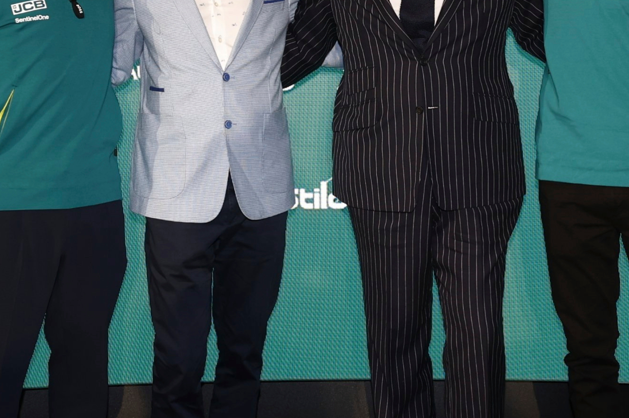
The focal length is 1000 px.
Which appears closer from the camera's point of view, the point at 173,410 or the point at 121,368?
the point at 173,410

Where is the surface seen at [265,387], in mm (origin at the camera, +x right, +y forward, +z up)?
(-163, 3387, -597)

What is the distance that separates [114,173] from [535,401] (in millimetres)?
1592

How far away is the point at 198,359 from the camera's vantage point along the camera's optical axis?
9.21ft

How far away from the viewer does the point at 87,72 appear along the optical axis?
8.72 feet

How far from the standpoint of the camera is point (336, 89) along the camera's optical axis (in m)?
3.22

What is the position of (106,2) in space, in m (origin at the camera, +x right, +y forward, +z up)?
(-0.56, 2.72, 0.56)

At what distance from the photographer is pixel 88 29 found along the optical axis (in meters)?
2.66

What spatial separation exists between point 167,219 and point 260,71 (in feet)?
1.55

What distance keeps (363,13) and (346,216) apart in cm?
90

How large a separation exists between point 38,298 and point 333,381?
112cm

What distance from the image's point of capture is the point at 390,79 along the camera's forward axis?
2584 millimetres

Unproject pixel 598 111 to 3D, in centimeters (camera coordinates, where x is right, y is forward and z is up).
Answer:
(73, 253, 25)

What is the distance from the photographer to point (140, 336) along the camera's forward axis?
337cm

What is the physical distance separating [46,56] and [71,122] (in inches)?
7.1

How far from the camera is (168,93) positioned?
8.86 ft

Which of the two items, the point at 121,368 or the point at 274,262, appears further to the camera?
the point at 121,368

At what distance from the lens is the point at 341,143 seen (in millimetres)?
2688

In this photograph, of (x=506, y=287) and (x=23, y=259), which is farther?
(x=506, y=287)

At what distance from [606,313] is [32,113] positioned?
1.60 m

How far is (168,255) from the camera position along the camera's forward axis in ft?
8.96
